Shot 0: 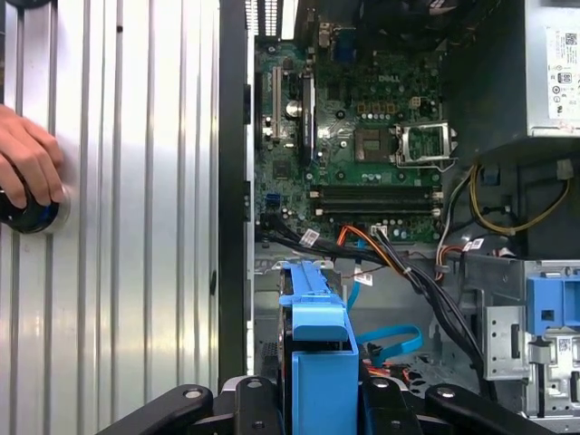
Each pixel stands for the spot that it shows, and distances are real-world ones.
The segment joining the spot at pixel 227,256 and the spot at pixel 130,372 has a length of 273mm.
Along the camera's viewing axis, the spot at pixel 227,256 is 271mm out.
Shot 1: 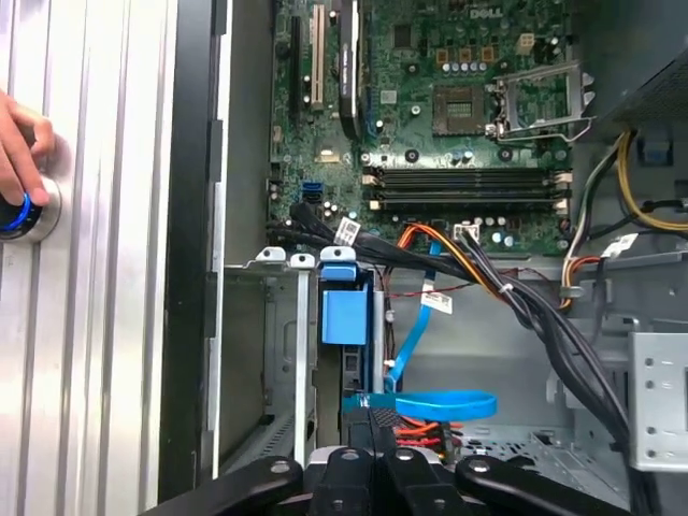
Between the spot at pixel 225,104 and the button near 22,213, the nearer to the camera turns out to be the spot at pixel 225,104.
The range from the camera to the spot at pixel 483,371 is 352mm.
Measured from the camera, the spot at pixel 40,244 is 407mm away.
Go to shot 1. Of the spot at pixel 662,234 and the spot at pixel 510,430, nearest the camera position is the spot at pixel 662,234.
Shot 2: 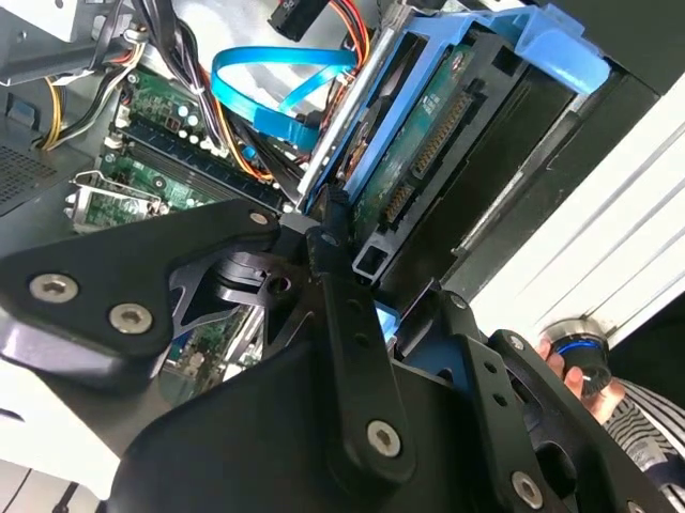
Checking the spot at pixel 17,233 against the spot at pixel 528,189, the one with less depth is the spot at pixel 528,189.
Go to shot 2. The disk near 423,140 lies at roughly 115mm from the camera.
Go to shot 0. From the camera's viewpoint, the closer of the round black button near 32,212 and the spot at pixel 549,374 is the spot at pixel 549,374.
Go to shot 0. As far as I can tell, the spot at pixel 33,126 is 417mm from the camera.
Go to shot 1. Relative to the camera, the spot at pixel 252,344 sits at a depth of 332mm.
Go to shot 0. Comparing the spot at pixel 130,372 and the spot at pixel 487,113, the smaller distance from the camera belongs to the spot at pixel 487,113.
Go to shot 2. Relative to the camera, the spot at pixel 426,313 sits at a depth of 122mm.
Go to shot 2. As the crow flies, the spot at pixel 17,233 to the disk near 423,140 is 311mm.
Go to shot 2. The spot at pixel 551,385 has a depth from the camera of 104mm.
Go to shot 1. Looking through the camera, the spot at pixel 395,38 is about 360mm away.
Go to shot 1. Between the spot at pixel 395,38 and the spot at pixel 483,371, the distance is 290mm.
